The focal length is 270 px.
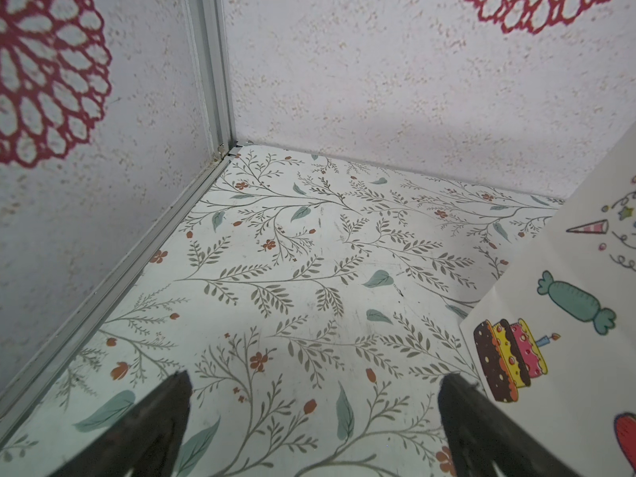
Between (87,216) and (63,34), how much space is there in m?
0.14

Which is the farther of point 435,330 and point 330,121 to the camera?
point 330,121

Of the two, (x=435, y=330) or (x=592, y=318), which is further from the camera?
(x=435, y=330)

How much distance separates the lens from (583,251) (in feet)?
0.45

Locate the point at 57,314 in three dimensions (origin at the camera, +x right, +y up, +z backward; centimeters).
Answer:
(-24.1, -6.6, -24.3)

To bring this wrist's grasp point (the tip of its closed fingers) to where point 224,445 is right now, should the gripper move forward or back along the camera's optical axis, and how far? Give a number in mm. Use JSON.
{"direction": "forward", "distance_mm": 70}

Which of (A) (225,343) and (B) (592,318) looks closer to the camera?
(B) (592,318)

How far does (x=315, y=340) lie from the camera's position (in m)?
0.21

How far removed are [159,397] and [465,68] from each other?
0.44m

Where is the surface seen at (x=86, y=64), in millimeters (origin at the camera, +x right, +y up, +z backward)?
(-206, 145, -232)

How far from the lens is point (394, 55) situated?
1.169 feet

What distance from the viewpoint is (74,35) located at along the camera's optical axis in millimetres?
219

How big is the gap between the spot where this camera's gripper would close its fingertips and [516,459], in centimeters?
5.8

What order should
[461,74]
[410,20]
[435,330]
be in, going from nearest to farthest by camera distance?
[435,330] → [410,20] → [461,74]

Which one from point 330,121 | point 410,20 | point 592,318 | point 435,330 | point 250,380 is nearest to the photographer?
point 592,318

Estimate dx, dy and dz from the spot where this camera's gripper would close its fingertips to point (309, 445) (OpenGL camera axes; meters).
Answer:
(-0.003, -0.071, -0.074)

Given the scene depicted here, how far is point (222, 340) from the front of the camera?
0.21 m

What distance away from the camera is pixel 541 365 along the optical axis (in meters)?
0.16

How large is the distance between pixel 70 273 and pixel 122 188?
95 mm

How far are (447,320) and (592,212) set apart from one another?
0.13 metres

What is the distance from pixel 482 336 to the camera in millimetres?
205

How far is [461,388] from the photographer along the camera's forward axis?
0.08 m

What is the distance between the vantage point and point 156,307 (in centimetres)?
22.2

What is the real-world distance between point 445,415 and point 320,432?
0.354 ft

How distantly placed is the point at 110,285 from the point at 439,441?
0.32 m

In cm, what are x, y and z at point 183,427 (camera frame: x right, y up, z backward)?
(-4.7, -6.2, -9.4)

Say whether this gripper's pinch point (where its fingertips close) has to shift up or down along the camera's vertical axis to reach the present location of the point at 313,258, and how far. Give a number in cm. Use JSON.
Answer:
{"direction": "up", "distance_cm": 3.2}
